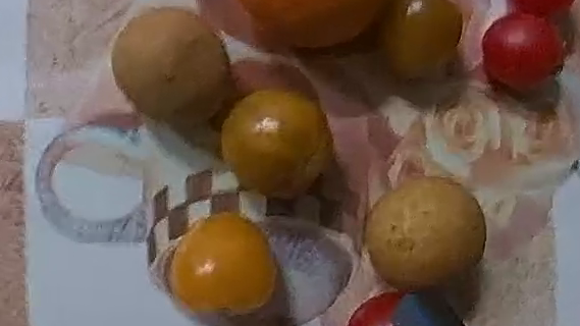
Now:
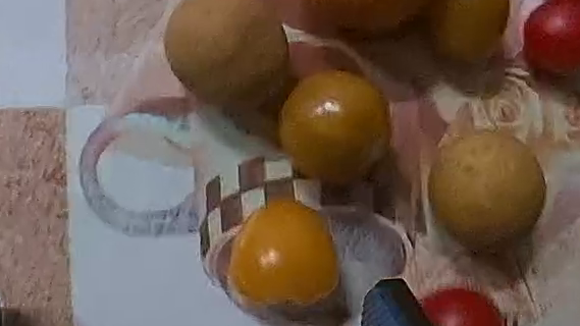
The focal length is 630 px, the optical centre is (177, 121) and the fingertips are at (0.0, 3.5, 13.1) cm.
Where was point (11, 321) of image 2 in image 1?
out of view
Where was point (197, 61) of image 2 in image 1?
[139, 80]
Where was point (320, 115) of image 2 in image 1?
[258, 132]
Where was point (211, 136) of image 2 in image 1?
[160, 149]
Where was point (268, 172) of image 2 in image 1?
[215, 184]
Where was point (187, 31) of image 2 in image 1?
[129, 52]
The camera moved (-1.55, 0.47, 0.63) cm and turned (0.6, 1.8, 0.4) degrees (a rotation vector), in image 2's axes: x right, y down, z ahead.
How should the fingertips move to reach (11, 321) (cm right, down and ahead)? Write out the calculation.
In image 1: out of view, so can't triangulate
Depth by eye ≈ 12.4 cm
Right of the camera ≈ -3.5 cm
Down from the camera ≈ 4.2 cm
Offset = (right, down, depth) - fingertips = (-3.5, 4.2, 12.4) - (0.0, 3.5, 13.1) = (-3.5, 0.7, -0.7) cm
Would closing now pinch that exact spot? maybe
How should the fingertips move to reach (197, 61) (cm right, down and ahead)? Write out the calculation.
In image 1: (139, 80)
Lens distortion: small
With the camera's turn undone = (139, 80) rotated by (-0.6, -1.8, -0.4) degrees = (119, 87)
Parallax in x = 119 - 197 = -78 px
Pixels from centre = 119 - 177 = -58 px
Depth = (focal length × move right - pixels from centre × move ahead) / parallax = (630 × (-1.55) - (-58) × 0.63) / (-78) = (-976.5 - (-36.54)) / (-78) = -939.96 / (-78) = 12.1 cm
Right of the camera = (x - centre x) × depth / focal length = (197 - 177) × 12.1 / 630 = 0.4 cm
Down from the camera = (y - centre y) × depth / focal length = (61 - 121) × 12.1 / 630 = -1.2 cm
Offset = (right, down, depth) - fingertips = (0.4, -1.2, 12.1) - (0.0, 3.5, 13.1) = (0.4, -4.7, -1.0) cm
Would closing now pinch that exact spot? no
